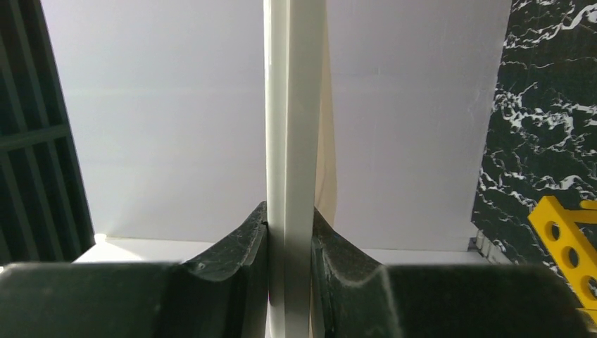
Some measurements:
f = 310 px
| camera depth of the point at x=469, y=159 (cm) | 65.7 |
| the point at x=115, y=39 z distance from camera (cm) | 66.7 |
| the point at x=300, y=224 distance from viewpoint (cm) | 10.1 |
